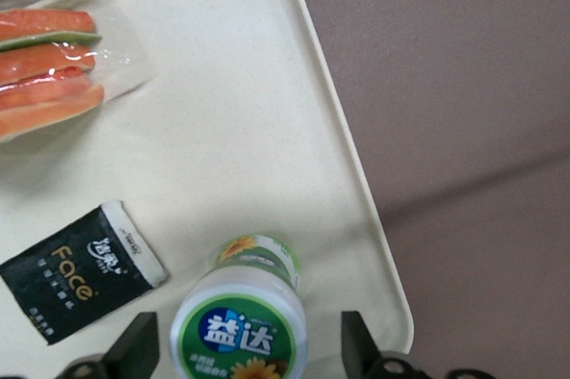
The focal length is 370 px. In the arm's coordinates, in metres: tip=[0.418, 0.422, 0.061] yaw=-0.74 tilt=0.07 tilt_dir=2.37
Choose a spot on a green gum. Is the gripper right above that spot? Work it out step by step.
Green gum: at (241, 341)
Where the gripper would land: (252, 320)
Gap right in the image ≈ -0.001 m
Gap up in the image ≈ 0.000 m
Image right, in the arm's axes = (cos(yaw), sin(yaw)) = (cos(-0.74), sin(-0.74)) = (0.738, -0.674)
Image up, in the arm's axes = (-sin(yaw), cos(yaw)) = (0.674, 0.738)
Move = gap right * image right + gap up * image up = -0.001 * (0.738, -0.674) + 0.000 * (0.674, 0.738) = (-0.001, 0.001) m
Goal = tip + move = (0.418, 0.422) + (-0.001, 0.001) = (0.417, 0.423) m
Length of the move = sqrt((-0.001)^2 + 0.001^2) = 0.001 m
Lined up (within 0.02 m)? 0.001 < 0.02, so yes
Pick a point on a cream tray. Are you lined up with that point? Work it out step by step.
Cream tray: at (234, 135)
Where the gripper would land: (252, 320)
Gap right in the image ≈ -0.017 m
Gap up in the image ≈ 0.079 m
Image right, in the arm's axes = (cos(yaw), sin(yaw)) = (cos(-0.74), sin(-0.74)) = (0.738, -0.674)
Image up, in the arm's axes = (-sin(yaw), cos(yaw)) = (0.674, 0.738)
Move = gap right * image right + gap up * image up = -0.017 * (0.738, -0.674) + 0.079 * (0.674, 0.738) = (0.041, 0.070) m
Goal = tip + move = (0.418, 0.422) + (0.041, 0.070) = (0.459, 0.492) m
Length of the move = sqrt(0.041^2 + 0.070^2) = 0.081 m
Lined up (within 0.02 m)? 0.081 >= 0.02, so no
